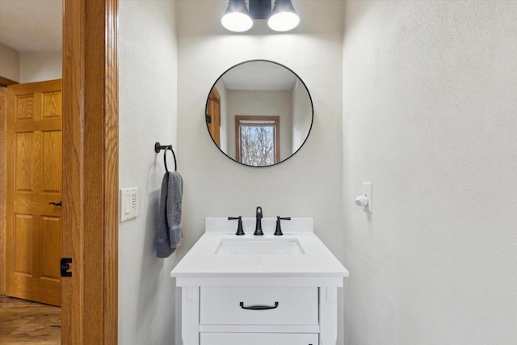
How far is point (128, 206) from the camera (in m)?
0.980
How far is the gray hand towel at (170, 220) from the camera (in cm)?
120.3
